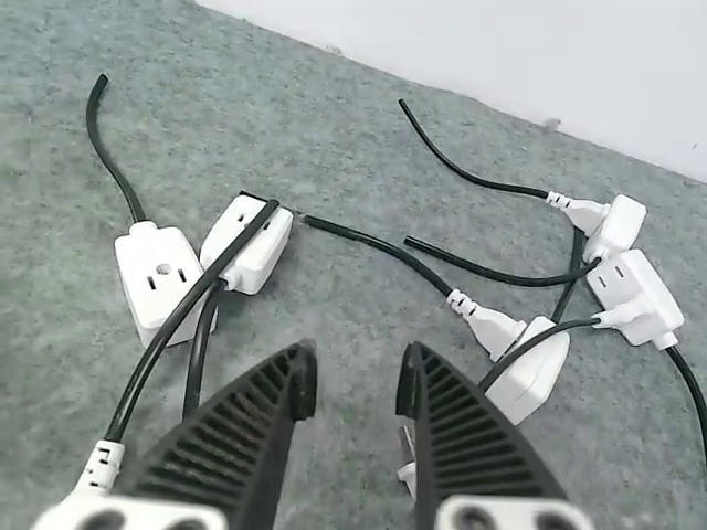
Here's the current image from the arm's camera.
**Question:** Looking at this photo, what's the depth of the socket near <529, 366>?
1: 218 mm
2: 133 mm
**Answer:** 1: 218 mm

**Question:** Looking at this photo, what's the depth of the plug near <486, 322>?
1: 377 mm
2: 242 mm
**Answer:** 2: 242 mm

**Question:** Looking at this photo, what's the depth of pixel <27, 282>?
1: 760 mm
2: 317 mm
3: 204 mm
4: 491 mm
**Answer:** 3: 204 mm

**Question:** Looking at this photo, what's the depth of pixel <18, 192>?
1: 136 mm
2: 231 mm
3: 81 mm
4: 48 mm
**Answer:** 2: 231 mm

